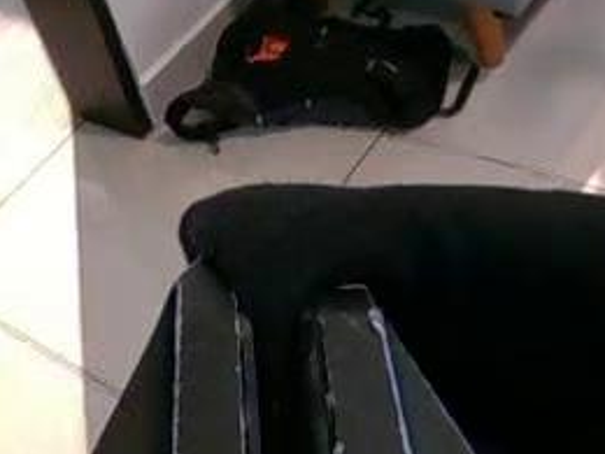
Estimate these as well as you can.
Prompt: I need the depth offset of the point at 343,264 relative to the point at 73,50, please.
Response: Approx. -1.16m

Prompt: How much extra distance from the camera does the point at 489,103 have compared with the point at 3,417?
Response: Approx. 0.20m

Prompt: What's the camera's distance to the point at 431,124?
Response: Approx. 1.26m

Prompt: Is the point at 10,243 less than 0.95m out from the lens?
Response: No

